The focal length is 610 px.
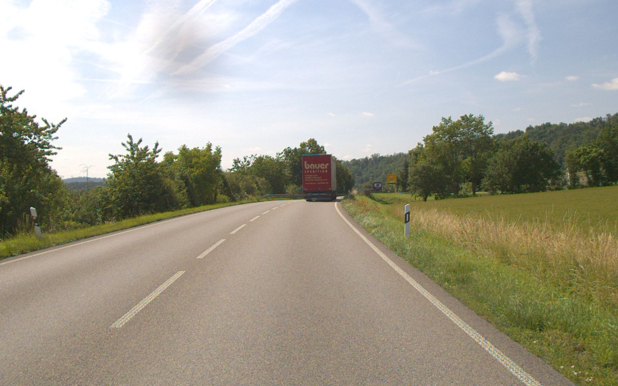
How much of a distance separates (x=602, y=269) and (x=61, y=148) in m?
31.6

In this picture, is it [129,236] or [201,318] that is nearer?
[201,318]

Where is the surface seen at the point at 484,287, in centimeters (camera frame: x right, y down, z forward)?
(240, 124, 848)

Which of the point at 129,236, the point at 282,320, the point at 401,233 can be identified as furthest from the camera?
the point at 129,236

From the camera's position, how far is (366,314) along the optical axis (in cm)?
722

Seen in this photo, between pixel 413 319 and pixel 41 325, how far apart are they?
4023 mm

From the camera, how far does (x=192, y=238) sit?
1684 cm

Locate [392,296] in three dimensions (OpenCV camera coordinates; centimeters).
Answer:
(114, 135, 844)

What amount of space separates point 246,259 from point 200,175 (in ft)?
133

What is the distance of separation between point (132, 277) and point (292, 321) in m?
4.01

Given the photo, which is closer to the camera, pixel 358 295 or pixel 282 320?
pixel 282 320

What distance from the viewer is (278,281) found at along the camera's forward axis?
30.6 ft

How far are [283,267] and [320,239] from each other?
5.43 metres

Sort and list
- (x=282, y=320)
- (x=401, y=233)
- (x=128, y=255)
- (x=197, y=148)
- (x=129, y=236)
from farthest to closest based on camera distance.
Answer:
(x=197, y=148) → (x=129, y=236) → (x=401, y=233) → (x=128, y=255) → (x=282, y=320)

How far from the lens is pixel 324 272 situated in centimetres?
1045

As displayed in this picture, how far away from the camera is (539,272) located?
10.7 meters

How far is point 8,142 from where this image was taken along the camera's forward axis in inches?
1175

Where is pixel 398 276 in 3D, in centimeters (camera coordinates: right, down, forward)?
(148, 130, 1019)

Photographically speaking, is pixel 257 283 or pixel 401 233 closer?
pixel 257 283

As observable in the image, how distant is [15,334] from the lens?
611 centimetres

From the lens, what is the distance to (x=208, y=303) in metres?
7.74

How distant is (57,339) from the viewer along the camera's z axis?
5927 mm

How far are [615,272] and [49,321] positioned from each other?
7.78m
